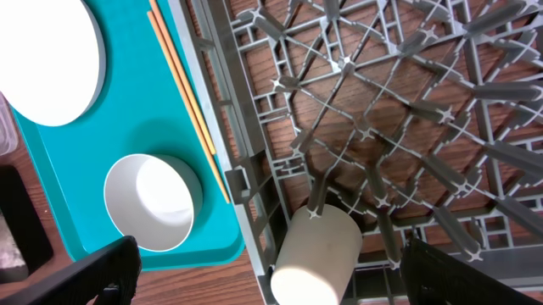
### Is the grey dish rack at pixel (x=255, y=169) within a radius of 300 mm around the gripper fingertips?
yes

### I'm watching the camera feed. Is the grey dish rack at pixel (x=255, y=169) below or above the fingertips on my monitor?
above

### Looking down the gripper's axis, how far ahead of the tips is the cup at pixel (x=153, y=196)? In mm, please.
231 mm

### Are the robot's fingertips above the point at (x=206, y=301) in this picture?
yes

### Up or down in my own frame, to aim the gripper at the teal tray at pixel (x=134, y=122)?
down

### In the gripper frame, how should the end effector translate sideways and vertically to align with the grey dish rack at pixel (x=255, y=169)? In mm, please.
14 mm to the left, 58 mm down

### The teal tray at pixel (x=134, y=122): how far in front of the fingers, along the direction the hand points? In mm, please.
263 mm

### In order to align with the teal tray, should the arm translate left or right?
left

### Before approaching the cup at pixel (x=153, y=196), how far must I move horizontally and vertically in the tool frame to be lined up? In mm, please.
152 mm to the left, 132 mm down

